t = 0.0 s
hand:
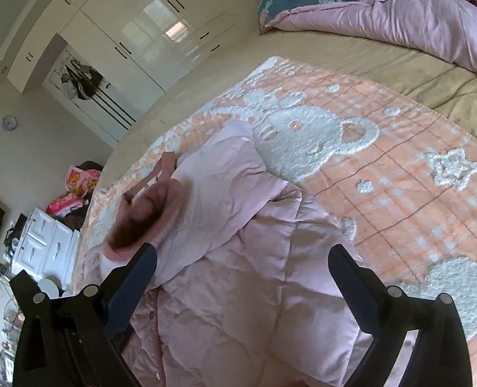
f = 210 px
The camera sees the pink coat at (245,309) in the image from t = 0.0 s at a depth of 18.7 cm.
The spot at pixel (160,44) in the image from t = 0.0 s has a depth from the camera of 185.6 cm.
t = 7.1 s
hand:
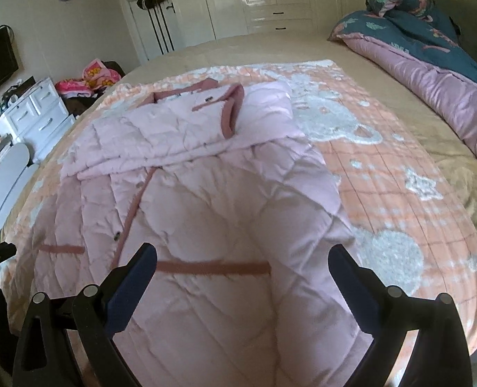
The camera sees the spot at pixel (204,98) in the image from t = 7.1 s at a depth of 34.7 cm.
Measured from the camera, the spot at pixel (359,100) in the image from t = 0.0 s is 27.5 cm away.
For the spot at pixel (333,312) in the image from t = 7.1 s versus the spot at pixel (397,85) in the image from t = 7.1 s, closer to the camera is the spot at pixel (333,312) in the image from t = 7.1 s.
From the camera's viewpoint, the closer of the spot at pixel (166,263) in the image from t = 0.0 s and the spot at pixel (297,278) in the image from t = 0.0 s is the spot at pixel (297,278) in the image from t = 0.0 s.
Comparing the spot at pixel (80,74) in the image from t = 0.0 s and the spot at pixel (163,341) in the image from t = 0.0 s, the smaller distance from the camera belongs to the spot at pixel (163,341) in the image from t = 0.0 s.
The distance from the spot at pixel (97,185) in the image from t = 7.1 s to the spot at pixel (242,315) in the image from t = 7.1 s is 33.6 cm.
